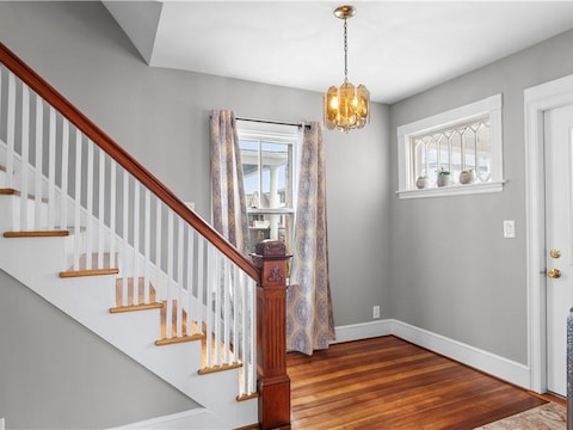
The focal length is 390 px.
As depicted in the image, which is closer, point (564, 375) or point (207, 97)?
point (564, 375)

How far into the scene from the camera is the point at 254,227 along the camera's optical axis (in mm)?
3808

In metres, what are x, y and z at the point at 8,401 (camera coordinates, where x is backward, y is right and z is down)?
(-1.87, -1.35, 0.91)

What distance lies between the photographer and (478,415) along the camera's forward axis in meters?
2.59

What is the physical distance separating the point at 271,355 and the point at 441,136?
2725mm

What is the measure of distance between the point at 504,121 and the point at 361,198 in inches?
60.6

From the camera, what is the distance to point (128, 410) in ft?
6.92

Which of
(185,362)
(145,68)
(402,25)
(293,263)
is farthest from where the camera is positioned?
(293,263)

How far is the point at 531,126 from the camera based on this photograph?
9.67 feet

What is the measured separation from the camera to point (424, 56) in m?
3.14

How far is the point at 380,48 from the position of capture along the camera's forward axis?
2.99 meters

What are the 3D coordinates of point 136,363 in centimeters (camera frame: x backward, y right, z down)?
(-213, -82, 82)

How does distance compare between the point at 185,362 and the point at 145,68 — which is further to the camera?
the point at 145,68

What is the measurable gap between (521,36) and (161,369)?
325 centimetres

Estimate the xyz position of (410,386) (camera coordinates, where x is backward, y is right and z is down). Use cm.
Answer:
(-301, 95, 132)

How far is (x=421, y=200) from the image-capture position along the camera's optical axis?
3.97 m

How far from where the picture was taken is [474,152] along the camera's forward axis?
3.53m

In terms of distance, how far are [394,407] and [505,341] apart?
1.16 meters

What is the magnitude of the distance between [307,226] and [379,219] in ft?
3.27

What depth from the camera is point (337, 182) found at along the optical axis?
13.4 ft

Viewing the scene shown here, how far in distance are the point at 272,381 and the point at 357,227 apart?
2.18m

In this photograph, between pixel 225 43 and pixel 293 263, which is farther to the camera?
pixel 293 263

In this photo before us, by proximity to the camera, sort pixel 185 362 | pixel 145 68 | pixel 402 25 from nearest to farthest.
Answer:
pixel 185 362, pixel 402 25, pixel 145 68
